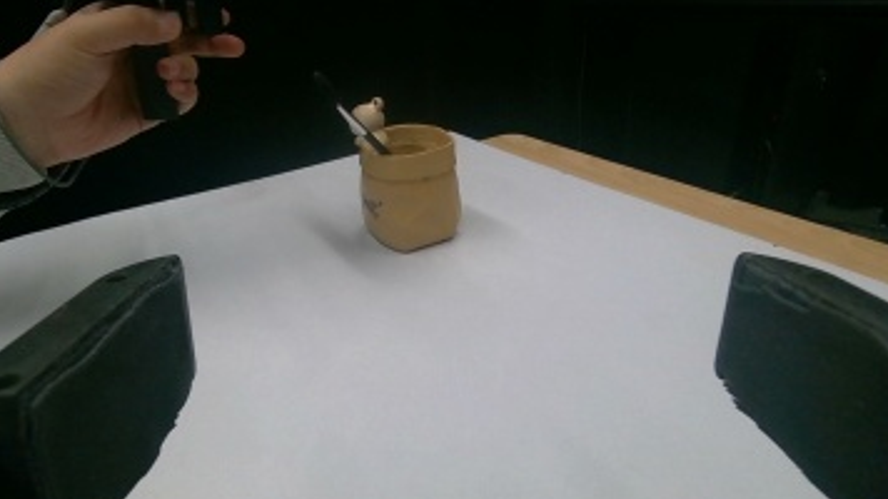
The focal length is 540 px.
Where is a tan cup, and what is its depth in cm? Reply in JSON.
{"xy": [410, 180], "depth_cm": 38.4}
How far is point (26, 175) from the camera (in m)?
0.335
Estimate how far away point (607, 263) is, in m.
0.376
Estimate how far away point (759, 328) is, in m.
0.080
